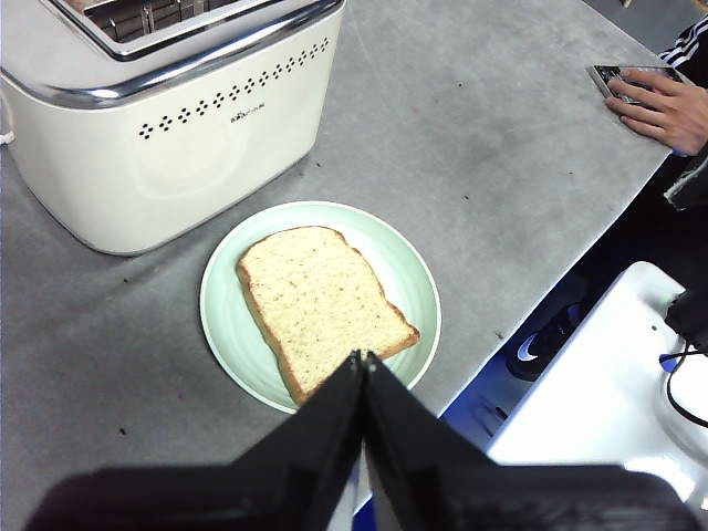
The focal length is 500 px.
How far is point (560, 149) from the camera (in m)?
0.628
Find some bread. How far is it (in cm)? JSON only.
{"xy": [319, 304], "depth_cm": 42.2}
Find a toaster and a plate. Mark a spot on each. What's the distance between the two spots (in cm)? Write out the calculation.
Toaster: at (165, 132), depth ≈ 31.9 cm
Plate: at (416, 292), depth ≈ 45.4 cm
Offset in the image plane ≈ 20.5 cm
Depth offset = 45.4 - 31.9 = 13.5 cm
Total distance = √(offset in the image plane² + depth offset²) = √(20.5² + 13.5²) = 24.5 cm
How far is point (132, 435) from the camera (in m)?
0.352
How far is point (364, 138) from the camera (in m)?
0.556
